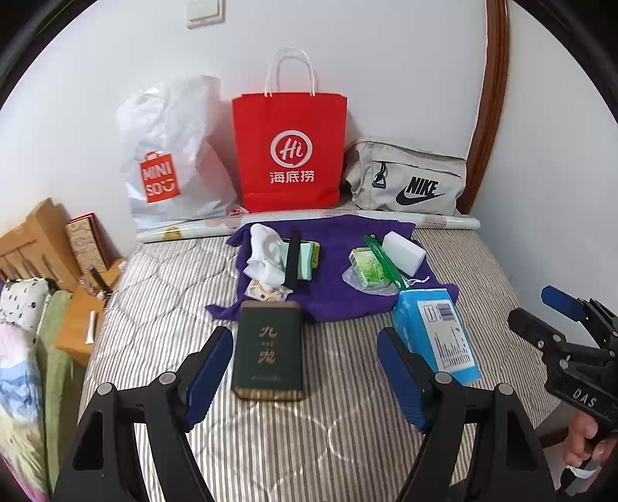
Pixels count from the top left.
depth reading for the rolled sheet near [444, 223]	522 mm
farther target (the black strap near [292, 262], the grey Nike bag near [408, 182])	The grey Nike bag
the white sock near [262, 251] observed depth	356 mm
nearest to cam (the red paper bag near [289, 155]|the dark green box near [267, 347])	The dark green box
